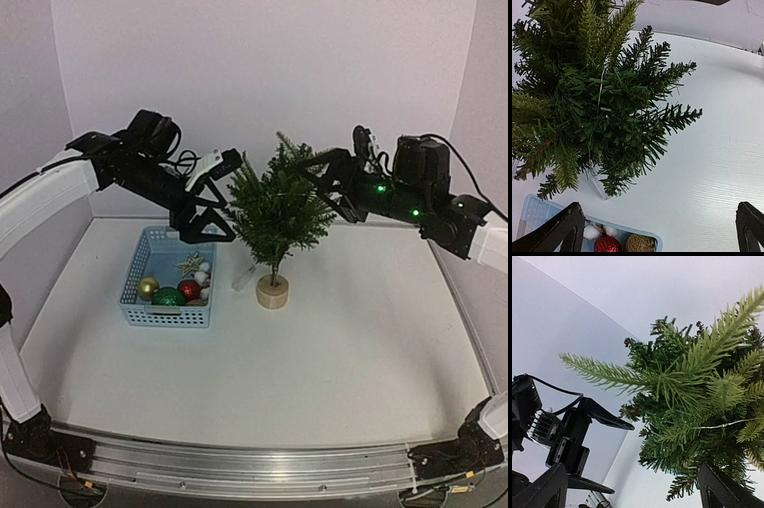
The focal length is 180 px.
Q1. How far away is the tree at pixel column 587, row 89 from the hand's fingertips in centimetres? Tell me briefly.
A1. My estimate: 9.7 cm.

